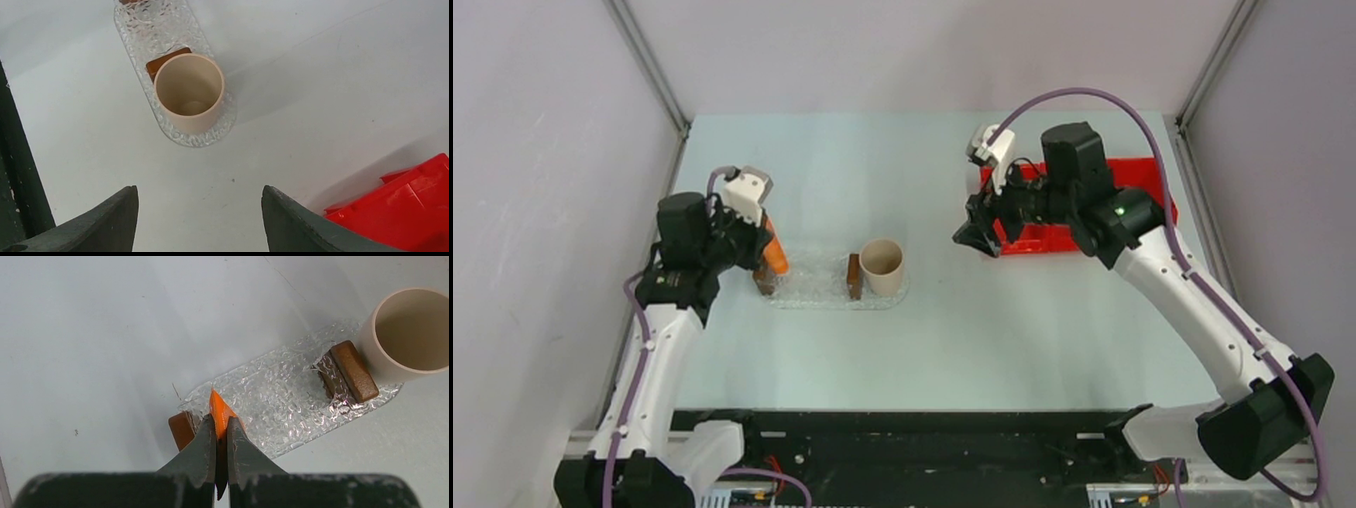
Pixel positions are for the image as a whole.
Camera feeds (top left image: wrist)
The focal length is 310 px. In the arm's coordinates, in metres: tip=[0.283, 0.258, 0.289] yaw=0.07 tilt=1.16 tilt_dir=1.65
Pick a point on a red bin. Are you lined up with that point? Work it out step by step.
Red bin: at (406, 206)
Going straight down, the gripper lands at: (205, 225)
Gap right in the picture ≈ 0.266 m
Gap up in the picture ≈ 0.021 m
Picture right, in the arm's axes = (cos(yaw), sin(yaw)) = (cos(0.07), sin(0.07)) = (0.998, 0.070)
Picture up, in the arm's axes = (-sin(yaw), cos(yaw)) = (-0.070, 0.998)
Move = gap right × picture right + gap up × picture up = 0.266 × (0.998, 0.070) + 0.021 × (-0.070, 0.998) = (0.264, 0.040) m
New position = tip + move = (0.283, 0.258) + (0.264, 0.040) = (0.547, 0.298) m
Distance to move = √(0.264² + 0.040²) = 0.267 m
Lined up (within 0.02 m)? 0.267 ≥ 0.02, so no
